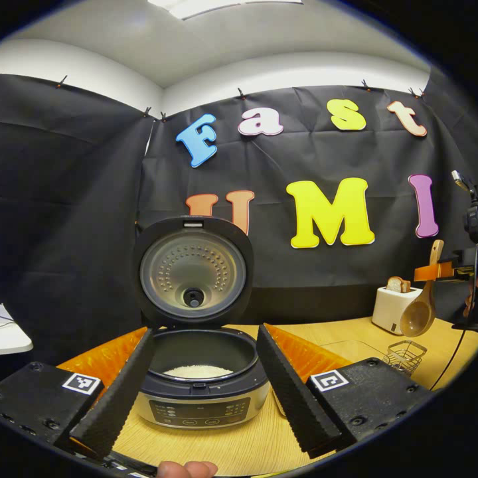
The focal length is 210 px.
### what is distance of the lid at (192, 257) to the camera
35.8 cm.

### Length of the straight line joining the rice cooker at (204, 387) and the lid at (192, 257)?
23.4 cm.

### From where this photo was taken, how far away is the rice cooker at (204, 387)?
18.2 cm.

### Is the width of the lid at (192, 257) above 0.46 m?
No.

